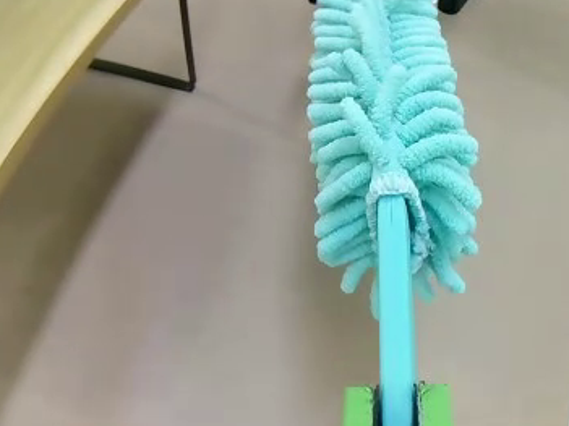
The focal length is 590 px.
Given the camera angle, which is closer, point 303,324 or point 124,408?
point 124,408

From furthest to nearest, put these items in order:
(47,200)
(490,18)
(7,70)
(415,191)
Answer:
(490,18) → (47,200) → (7,70) → (415,191)

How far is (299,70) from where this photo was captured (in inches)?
22.51

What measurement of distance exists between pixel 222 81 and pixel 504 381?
37.3 centimetres

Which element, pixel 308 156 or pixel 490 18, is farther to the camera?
pixel 490 18

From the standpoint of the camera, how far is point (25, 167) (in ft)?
1.675

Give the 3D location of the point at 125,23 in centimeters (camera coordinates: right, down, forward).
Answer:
(-17.6, -20.6, 60.7)

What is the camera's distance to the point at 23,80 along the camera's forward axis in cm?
34.5

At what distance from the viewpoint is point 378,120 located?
187 millimetres

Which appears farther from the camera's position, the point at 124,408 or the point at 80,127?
the point at 80,127

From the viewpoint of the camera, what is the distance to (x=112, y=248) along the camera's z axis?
467 mm

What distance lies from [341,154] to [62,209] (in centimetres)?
36.1

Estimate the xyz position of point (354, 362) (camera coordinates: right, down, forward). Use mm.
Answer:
(50, 109, 419)

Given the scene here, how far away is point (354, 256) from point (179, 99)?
1.298 feet

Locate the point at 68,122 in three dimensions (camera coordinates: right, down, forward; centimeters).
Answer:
(-20.7, -8.8, 53.7)

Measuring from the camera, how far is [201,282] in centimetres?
45.2

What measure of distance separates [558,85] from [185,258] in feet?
1.397

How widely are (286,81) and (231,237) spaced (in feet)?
0.583

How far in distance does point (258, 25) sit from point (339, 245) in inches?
18.37

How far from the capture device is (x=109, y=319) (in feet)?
1.426

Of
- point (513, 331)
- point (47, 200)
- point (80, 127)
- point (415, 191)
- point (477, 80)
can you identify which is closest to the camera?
point (415, 191)

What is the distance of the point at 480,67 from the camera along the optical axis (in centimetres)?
58.4

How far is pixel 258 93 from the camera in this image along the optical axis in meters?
0.554
